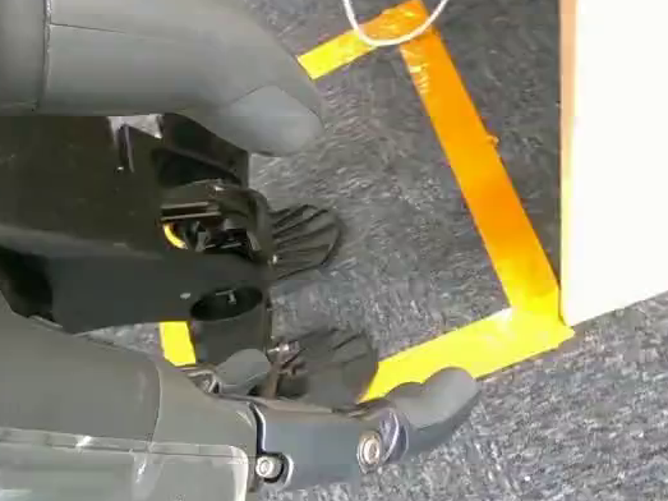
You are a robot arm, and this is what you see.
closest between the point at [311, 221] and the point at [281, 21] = point at [311, 221]
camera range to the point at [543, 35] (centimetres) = 80
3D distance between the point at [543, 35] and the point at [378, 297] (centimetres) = 45
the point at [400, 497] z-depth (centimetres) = 64
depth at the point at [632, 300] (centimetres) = 63
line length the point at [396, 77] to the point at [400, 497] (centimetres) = 60
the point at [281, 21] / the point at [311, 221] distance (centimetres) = 42
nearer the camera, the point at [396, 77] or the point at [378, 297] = point at [378, 297]
